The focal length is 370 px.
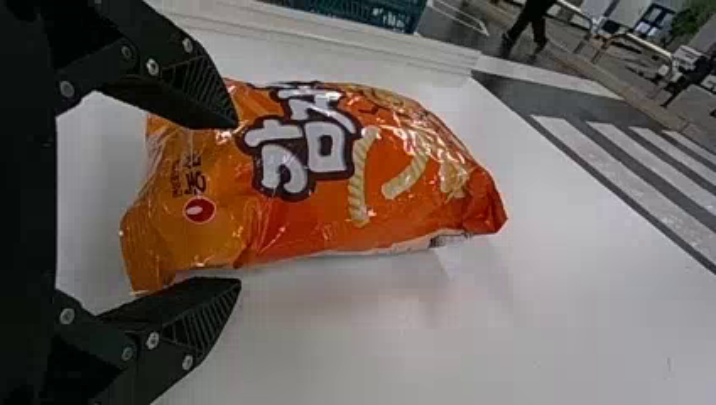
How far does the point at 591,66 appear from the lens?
19.425 ft

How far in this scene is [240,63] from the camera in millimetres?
399

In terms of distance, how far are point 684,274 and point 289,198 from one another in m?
0.432

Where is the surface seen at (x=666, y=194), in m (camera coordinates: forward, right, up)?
(2.898, 2.411, 0.048)

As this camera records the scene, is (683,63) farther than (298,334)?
Yes

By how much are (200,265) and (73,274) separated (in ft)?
0.206

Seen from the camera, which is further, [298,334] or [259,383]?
[298,334]

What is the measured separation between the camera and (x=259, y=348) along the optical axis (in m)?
0.177

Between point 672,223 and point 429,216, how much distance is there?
121.96 inches

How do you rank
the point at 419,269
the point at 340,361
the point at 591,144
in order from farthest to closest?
the point at 591,144
the point at 419,269
the point at 340,361

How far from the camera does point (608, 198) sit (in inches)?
18.37

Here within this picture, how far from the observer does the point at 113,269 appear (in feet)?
0.590

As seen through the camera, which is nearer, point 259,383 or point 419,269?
point 259,383

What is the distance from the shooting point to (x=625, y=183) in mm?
2775

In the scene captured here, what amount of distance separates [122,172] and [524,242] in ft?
1.033

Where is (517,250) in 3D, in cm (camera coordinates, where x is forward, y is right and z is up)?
(31.3, 13.2, -4.3)

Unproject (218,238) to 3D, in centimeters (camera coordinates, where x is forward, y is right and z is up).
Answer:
(17.0, -6.7, -1.8)

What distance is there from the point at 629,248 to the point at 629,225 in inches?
2.34

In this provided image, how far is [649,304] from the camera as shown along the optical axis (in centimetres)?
32.0

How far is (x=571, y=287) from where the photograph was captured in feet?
0.983

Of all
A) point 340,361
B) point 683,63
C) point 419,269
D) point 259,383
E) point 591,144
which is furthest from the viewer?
point 683,63

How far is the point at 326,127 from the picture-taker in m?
0.208

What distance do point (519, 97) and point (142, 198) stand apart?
152.61 inches
